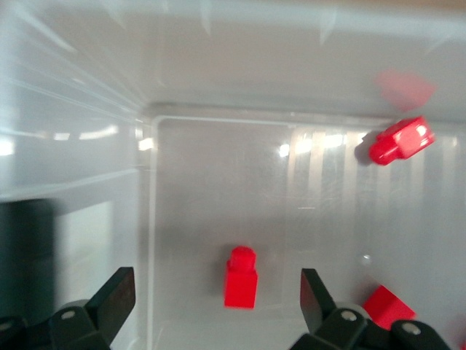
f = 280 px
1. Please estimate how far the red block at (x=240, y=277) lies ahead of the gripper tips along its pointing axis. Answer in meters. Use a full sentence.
Along the gripper's pointing direction, the red block at (x=240, y=277) lies ahead of the fingertips by 0.106 meters.
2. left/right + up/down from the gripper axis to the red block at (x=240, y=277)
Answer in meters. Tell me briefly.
Move 0.015 meters right and 0.043 meters down.
